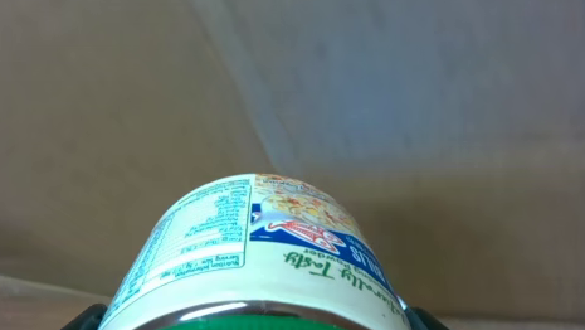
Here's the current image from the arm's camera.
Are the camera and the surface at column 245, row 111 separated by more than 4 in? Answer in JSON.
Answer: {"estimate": true}
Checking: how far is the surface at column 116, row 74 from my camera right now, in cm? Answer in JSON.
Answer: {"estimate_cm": 23.5}
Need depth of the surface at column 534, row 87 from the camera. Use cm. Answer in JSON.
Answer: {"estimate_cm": 16.6}
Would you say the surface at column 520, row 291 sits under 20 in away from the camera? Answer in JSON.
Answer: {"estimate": true}
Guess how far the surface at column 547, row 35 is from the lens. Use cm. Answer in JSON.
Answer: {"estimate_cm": 15.4}
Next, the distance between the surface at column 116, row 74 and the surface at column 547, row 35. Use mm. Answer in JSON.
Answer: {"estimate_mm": 212}
